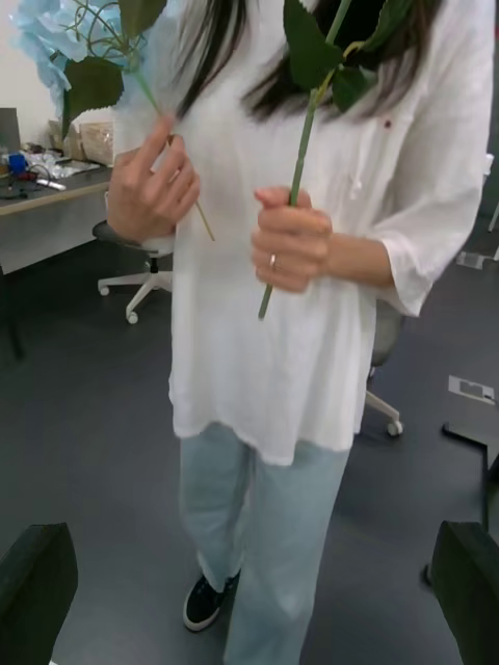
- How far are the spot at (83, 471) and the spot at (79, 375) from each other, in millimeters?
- approx. 544 millimeters
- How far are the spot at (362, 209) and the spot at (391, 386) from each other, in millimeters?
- approx. 1727 millimeters
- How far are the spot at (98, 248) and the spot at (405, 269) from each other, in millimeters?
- approx. 2998 millimeters
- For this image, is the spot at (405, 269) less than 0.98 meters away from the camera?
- yes
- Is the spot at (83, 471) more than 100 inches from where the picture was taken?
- no
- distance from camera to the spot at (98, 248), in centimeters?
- approx. 305.7 centimeters
